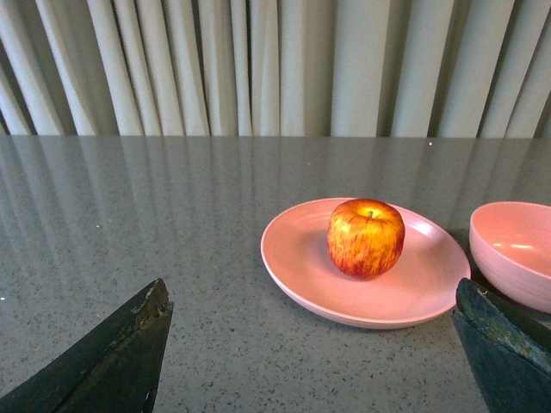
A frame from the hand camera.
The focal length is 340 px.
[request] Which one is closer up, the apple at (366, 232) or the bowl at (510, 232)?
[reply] I'd say the apple.
